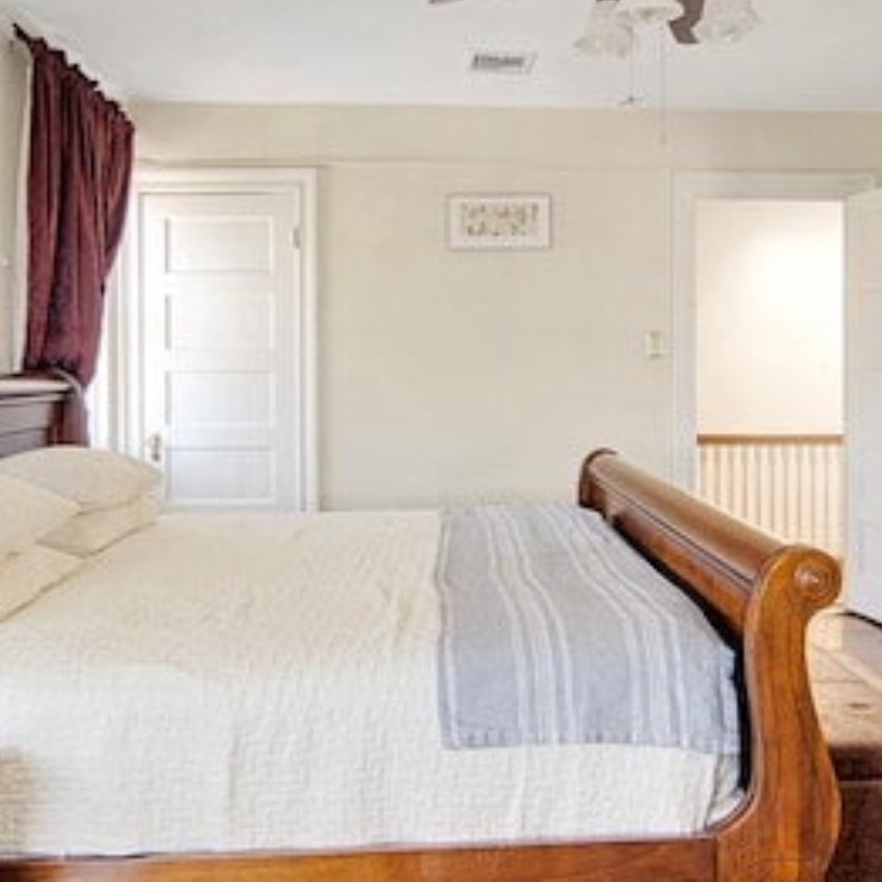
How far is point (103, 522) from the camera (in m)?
2.730
